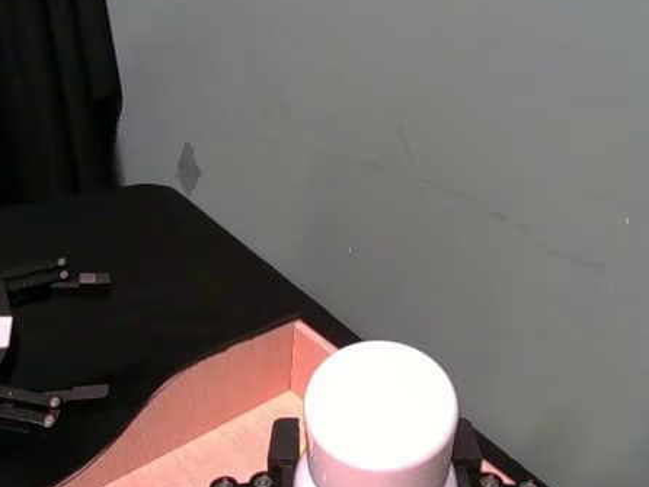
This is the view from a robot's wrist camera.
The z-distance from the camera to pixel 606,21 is 31.4 cm.
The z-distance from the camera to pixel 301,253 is 62.7 cm.
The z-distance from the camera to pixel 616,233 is 34.0 cm.
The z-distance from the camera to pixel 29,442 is 42.5 cm.
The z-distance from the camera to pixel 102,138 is 97.5 cm.
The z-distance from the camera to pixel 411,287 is 50.2 cm.
